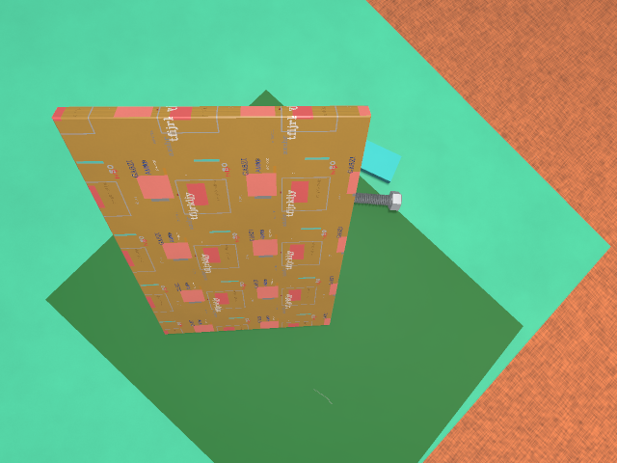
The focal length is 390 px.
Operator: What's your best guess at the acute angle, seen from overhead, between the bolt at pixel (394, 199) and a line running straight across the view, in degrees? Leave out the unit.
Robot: 3
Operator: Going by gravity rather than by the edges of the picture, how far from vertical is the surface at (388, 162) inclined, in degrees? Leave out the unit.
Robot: 90
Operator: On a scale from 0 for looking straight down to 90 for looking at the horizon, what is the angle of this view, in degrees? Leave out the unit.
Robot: 10
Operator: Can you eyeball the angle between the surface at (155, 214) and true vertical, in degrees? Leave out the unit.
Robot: 32
